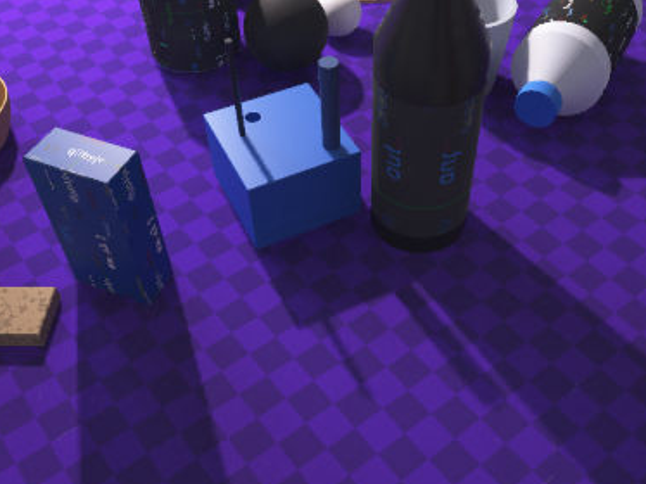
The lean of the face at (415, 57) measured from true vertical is 26°.
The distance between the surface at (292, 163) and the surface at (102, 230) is 11.7 centimeters.
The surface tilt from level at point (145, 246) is 90°.
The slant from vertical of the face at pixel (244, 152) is 90°.
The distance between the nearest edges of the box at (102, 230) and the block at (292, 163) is 5.3 centimeters.
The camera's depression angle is 48°.
